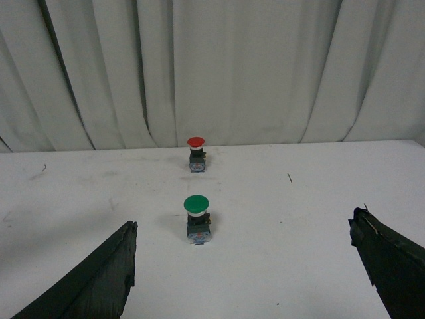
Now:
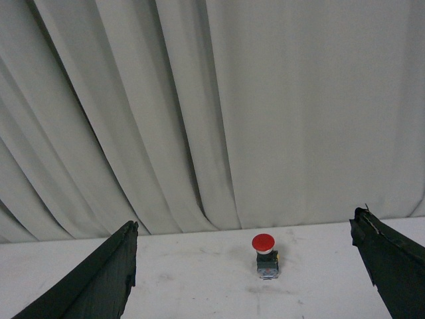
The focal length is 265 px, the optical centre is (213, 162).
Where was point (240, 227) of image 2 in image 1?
[176, 143]
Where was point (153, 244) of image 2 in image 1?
[99, 154]
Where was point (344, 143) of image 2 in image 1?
[260, 73]
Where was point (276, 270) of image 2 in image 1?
[203, 165]
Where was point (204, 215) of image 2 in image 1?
[148, 128]
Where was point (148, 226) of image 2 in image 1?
[93, 139]
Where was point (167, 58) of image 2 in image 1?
out of view
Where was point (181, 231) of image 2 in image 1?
[124, 145]
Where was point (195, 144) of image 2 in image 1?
[148, 59]
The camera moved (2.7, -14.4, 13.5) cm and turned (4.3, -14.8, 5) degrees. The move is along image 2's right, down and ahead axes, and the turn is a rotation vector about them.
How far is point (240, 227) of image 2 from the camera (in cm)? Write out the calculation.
Match in image 1: (176, 143)
Lens distortion: small
Corrected for the turn = (176, 143) rotated by (-4.3, 14.8, -5) degrees = (244, 163)
Parallax in y = 163 - 227 = -64 px
Pixels from centre = 163 - 162 = 1 px
Depth = (focal length * move down - pixels from centre * move ahead) / parallax = (265 * (-14.4) - 1 * 13.5) / (-64) = (-3816 - 13.5) / (-64) = -3829.5 / (-64) = 59.8 cm
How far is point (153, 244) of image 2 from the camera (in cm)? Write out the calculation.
Match in image 1: (99, 154)
Lens distortion: small
Corrected for the turn = (99, 154) rotated by (-4.3, 14.8, -5) degrees = (174, 180)
Parallax in y = 180 - 244 = -64 px
Pixels from centre = 180 - 162 = 18 px
Depth = (focal length * move down - pixels from centre * move ahead) / parallax = (265 * (-14.4) - 18 * 13.5) / (-64) = (-3816 - 243) / (-64) = -4059 / (-64) = 63.4 cm
